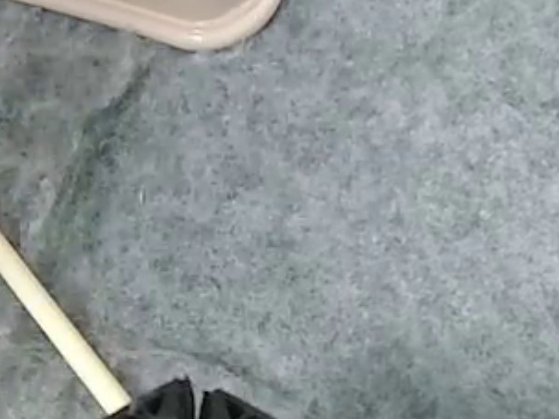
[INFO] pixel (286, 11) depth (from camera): 207 mm.
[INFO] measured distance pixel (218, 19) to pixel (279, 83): 21 mm.
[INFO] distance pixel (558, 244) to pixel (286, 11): 86 mm.
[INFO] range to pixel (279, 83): 199 mm.
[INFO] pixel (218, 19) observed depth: 202 mm.
